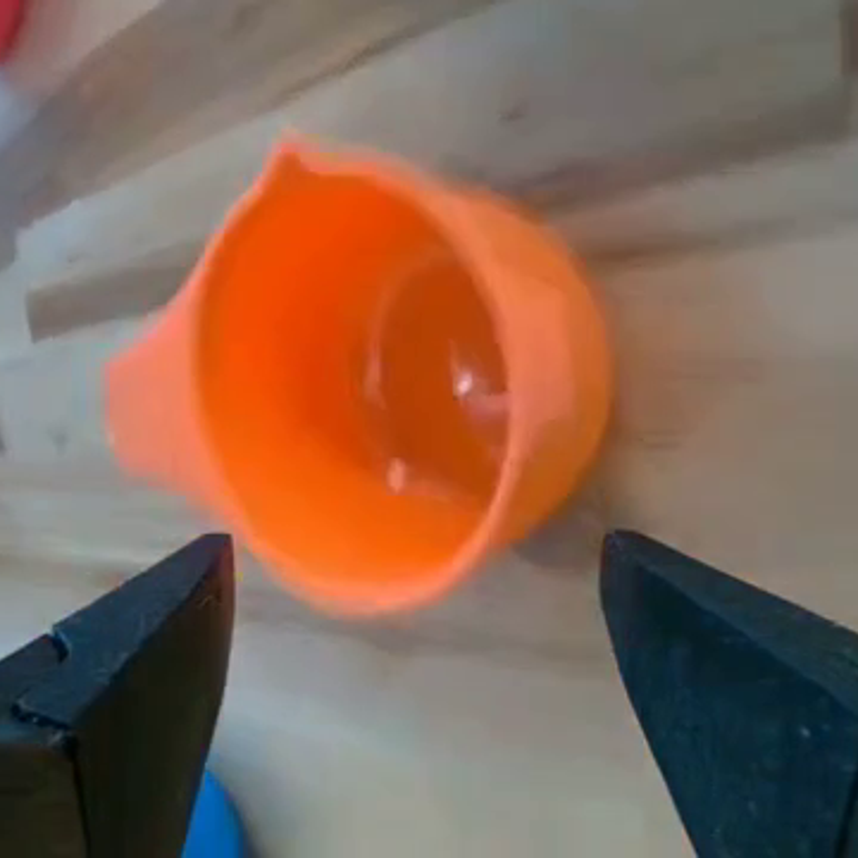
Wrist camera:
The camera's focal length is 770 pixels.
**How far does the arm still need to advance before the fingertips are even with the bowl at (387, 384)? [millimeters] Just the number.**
81

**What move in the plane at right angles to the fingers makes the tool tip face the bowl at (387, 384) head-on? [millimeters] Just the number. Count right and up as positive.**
[-2, 1]

